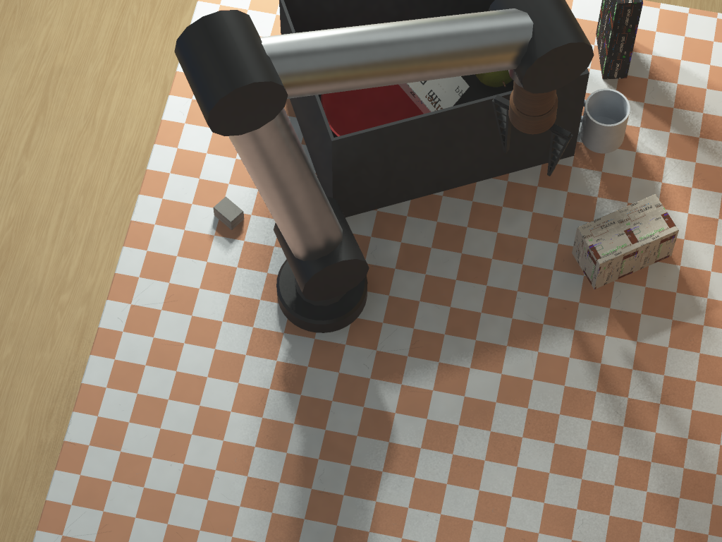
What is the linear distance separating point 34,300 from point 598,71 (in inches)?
47.25

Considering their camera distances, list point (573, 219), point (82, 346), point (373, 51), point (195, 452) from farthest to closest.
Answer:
point (82, 346) → point (573, 219) → point (195, 452) → point (373, 51)

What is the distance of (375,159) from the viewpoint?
2.807 metres

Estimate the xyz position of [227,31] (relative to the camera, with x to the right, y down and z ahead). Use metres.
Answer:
(-0.153, -0.274, 2.264)

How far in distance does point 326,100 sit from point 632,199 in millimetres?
480

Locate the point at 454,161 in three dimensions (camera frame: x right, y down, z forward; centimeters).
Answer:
(13.6, -15.9, 288.2)

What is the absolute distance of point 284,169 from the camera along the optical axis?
245.0 centimetres

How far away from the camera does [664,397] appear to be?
9.139 ft

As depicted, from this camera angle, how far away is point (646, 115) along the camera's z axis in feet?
9.882

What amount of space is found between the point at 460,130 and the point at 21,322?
3.811 feet

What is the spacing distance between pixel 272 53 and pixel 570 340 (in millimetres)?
763

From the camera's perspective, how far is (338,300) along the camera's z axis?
2814 millimetres

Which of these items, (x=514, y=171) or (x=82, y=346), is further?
(x=82, y=346)

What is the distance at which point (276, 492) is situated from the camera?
2715 millimetres

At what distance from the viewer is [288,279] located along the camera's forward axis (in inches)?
111.58

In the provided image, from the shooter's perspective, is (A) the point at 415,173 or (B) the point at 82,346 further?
(B) the point at 82,346

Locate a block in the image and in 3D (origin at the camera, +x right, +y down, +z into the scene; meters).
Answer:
(228, 213), at (-0.194, -0.084, 2.898)

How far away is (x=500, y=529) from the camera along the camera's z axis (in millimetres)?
2690
